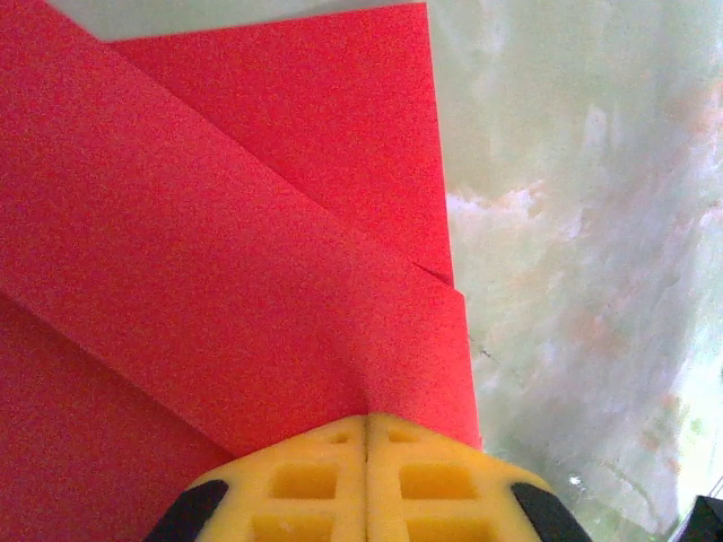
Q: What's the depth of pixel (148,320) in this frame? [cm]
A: about 6.2 cm
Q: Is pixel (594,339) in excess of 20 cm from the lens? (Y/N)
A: N
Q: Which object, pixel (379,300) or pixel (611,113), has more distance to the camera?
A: pixel (611,113)
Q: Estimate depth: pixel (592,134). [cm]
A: about 12.5 cm
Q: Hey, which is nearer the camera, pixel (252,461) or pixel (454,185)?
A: pixel (252,461)
